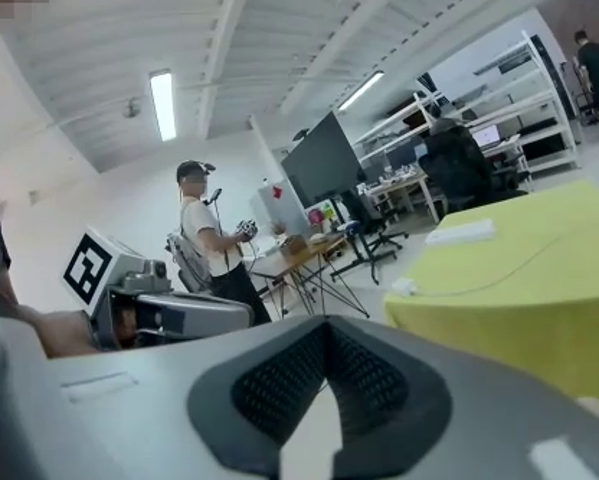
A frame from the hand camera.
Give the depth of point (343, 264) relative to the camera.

314.2 cm

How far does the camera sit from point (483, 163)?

142.6 cm

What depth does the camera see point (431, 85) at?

447.6 cm

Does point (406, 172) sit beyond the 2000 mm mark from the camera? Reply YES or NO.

YES

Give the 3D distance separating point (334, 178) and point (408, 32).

289.8 cm

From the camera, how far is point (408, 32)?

220.8 cm

